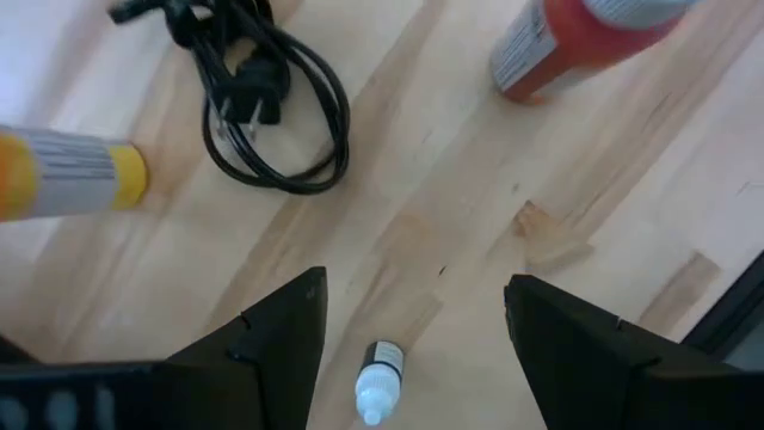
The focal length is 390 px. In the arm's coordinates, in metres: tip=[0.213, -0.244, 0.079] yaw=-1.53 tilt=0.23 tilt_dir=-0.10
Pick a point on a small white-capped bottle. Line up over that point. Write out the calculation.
Small white-capped bottle: at (381, 381)
Where the gripper would land: (401, 236)
Offset right in the picture ≈ -0.011 m
Offset up in the picture ≈ -0.059 m
Picture right, in the arm's axes = (cos(yaw), sin(yaw)) = (cos(-1.53), sin(-1.53)) = (0.041, -0.999)
Picture up, in the arm's axes = (-sin(yaw), cos(yaw)) = (0.999, 0.041)
Move = offset right × picture right + offset up × picture up = -0.011 × (0.041, -0.999) + (-0.059) × (0.999, 0.041) = (-0.059, 0.009) m
Target = tip + move = (0.213, -0.244) + (-0.059, 0.009) = (0.154, -0.235) m
Distance to move = √((-0.059)² + 0.009²) = 0.060 m
Lined up to begin with (within 0.02 m)? 0.060 ≥ 0.02, so no
